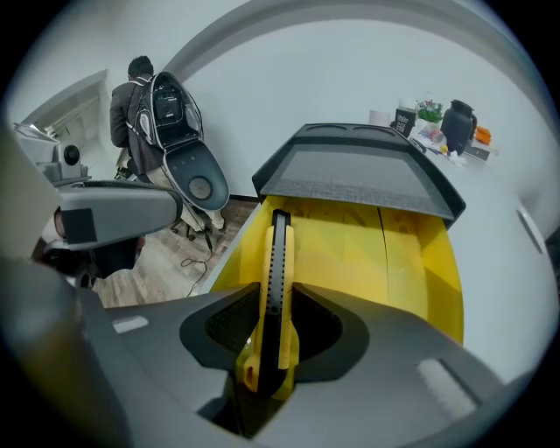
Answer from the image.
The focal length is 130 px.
Q: Where in the image can you see the open yellow box?
A: x=394, y=254
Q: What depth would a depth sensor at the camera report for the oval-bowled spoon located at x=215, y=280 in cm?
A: Not found.
